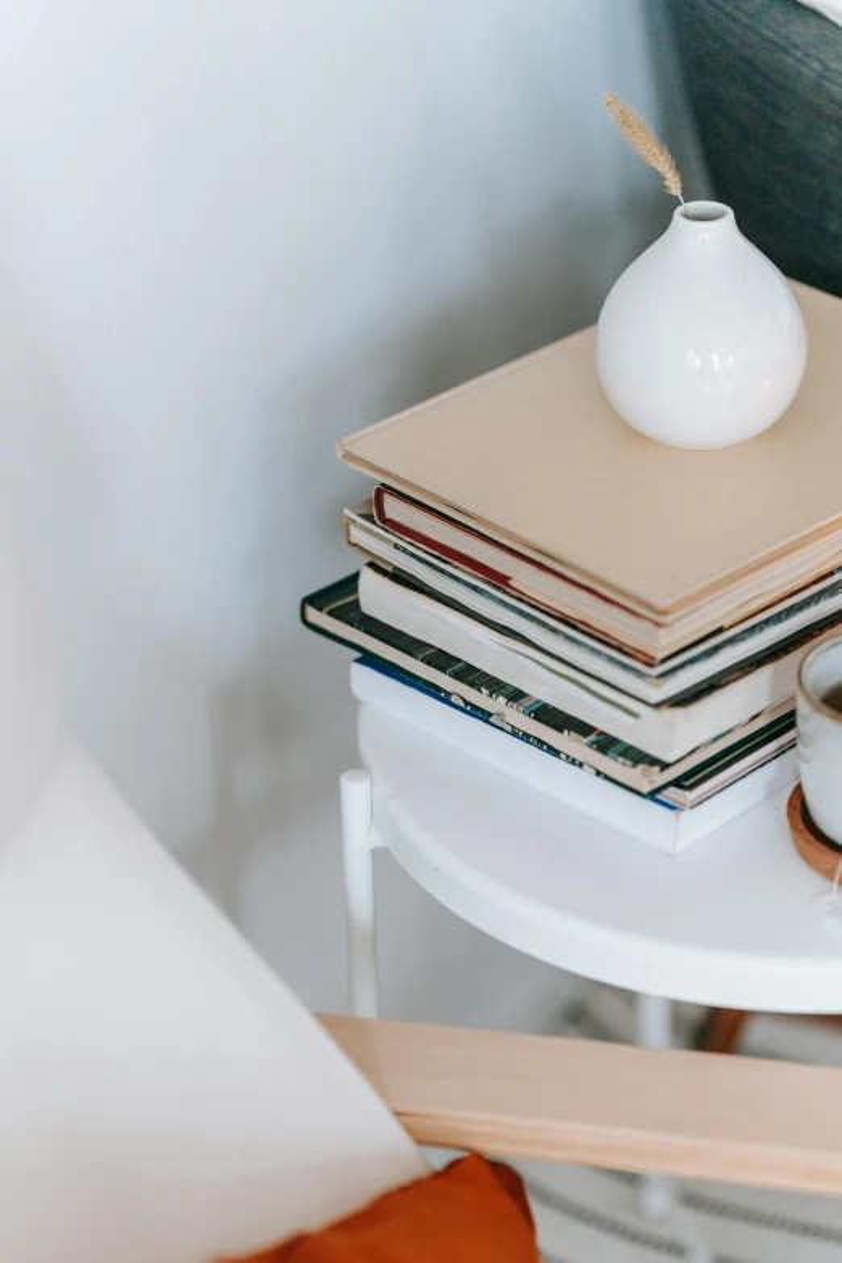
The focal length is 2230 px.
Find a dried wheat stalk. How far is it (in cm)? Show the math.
Location: (646, 142)
Edges: (608, 92), (683, 202)
Apparent size = √((683 − 608)² + (202 − 92)²) = 133 px
True size ≈ 6.2 cm
Distance from the camera = focal length × true size ÷ apparent size = 2230 × 6.2 ÷ 133 = 104.0 cm
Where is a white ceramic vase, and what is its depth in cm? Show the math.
Location: (700, 334)
Edges: (697, 447), (707, 202)
Apparent size = √((707 − 697)² + (447 − 202)²) = 245 px
True size ≈ 11.5 cm
Distance from the camera = focal length × true size ÷ apparent size = 2230 × 11.5 ÷ 245 = 104.7 cm
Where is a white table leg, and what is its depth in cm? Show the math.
Location: (358, 891)
Edges: (355, 771), (365, 1017)
Apparent size = √((365 − 355)² + (1017 − 771)²) = 246 px
True size ≈ 12.7 cm
Distance from the camera = focal length × true size ÷ apparent size = 2230 × 12.7 ÷ 246 = 115.1 cm
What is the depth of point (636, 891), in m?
1.042
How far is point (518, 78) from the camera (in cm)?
127.3
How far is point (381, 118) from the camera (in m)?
1.209
